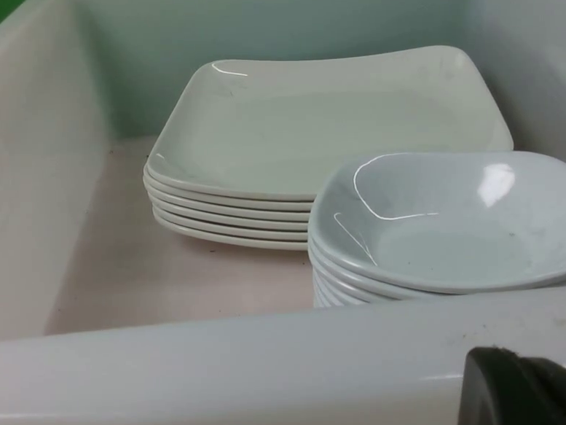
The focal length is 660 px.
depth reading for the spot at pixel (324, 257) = 28 cm
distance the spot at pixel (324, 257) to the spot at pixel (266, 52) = 35 cm
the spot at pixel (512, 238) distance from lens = 32 cm
